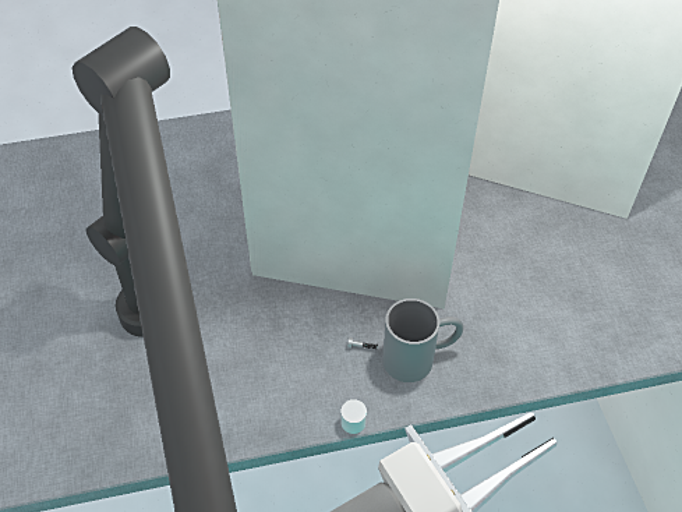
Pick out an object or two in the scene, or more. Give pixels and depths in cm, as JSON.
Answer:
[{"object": "mug", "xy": [414, 327], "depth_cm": 112.2}, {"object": "cap", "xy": [353, 416], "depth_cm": 105.1}]

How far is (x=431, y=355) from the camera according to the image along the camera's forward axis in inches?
42.62

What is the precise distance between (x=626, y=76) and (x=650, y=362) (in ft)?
1.205

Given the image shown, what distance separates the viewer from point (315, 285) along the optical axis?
1.200 metres

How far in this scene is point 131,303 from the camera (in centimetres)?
111.4

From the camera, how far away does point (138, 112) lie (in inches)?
28.86

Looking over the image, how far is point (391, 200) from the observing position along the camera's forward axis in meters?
1.027

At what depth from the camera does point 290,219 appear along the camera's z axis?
3.597 feet

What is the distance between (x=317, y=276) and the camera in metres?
1.183

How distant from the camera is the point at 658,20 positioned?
3.326 ft

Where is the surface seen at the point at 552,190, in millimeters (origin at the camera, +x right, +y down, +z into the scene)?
(313, -97, 1285)

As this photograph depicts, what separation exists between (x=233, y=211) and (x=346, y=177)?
0.318 meters

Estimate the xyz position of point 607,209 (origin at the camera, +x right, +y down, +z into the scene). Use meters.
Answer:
(0.389, -0.068, 1.276)
